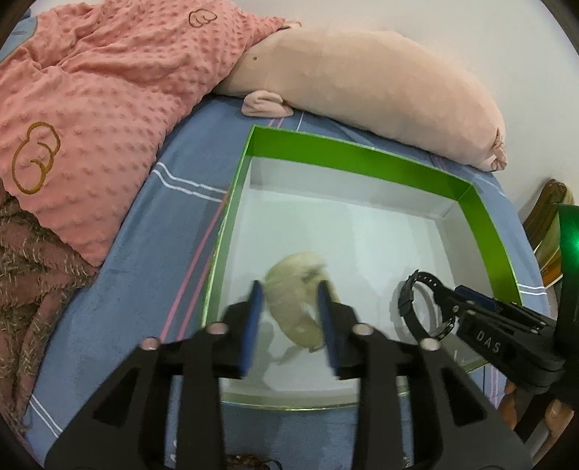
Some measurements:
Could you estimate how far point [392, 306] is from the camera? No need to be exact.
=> 19cm.
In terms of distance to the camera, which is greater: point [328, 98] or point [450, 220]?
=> Point [328, 98].
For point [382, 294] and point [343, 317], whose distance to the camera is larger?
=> Point [382, 294].
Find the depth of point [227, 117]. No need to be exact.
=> 32cm.
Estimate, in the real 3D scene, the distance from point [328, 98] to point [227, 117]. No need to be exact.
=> 17cm.
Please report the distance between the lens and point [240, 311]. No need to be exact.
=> 9cm.
